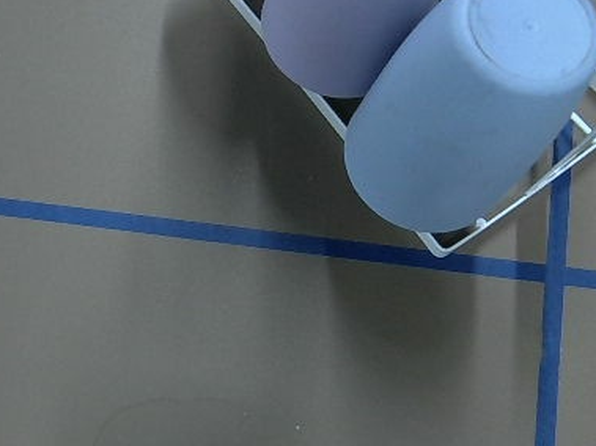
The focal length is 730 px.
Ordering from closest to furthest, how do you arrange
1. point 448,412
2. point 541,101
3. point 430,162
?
point 541,101 < point 430,162 < point 448,412

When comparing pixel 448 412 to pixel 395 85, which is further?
pixel 448 412

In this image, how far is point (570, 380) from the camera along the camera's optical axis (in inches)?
15.33

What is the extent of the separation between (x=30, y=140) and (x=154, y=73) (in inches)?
3.30

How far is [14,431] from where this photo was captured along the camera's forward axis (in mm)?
375

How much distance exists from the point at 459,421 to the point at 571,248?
0.11 metres

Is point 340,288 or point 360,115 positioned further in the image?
point 340,288

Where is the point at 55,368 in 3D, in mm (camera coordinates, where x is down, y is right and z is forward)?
(80, -133, 385)

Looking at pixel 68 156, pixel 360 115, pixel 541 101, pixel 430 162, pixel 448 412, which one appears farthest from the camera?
pixel 68 156

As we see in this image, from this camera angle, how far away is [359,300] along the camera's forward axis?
0.40 m

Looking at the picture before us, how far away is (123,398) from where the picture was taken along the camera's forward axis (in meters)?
0.38

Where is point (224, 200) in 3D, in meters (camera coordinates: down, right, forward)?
(-0.013, -0.042, 0.413)

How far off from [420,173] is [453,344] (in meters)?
0.13

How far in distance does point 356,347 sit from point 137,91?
0.644 feet

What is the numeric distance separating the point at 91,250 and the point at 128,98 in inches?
3.72

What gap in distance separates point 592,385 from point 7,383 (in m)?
0.31

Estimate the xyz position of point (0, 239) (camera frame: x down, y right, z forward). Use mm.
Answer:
(9, -170, 403)

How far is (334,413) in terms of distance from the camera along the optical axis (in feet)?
1.25

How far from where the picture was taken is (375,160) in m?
0.32

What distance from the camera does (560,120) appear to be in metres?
0.27

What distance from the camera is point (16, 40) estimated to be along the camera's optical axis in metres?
0.44

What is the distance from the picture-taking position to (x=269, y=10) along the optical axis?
0.34 m

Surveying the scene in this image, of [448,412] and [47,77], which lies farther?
[47,77]
